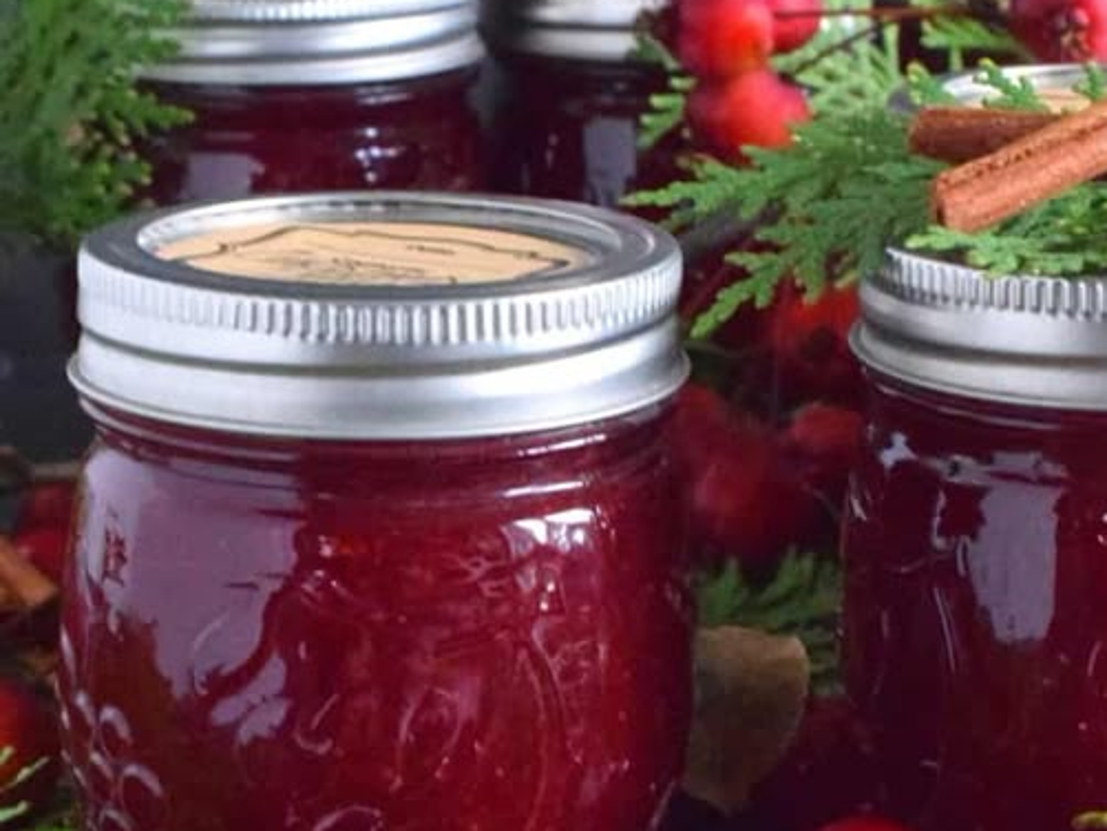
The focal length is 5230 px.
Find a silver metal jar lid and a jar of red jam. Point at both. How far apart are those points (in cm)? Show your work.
Silver metal jar lid: pixel (374, 317), depth ≈ 61.7 cm
Jar of red jam: pixel (374, 584), depth ≈ 61.7 cm
Offset across the image ≈ 3.1 cm
Depth offset = 61.7 − 61.7 = 0.0 cm
Total distance = √(offset across the image² + depth offset²) = √(3.1² + 0.0²) = 3.1 cm
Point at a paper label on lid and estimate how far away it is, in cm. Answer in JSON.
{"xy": [372, 255], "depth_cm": 66.3}
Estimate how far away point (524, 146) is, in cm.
86.0
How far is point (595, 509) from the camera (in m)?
0.635
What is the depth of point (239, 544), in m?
0.620
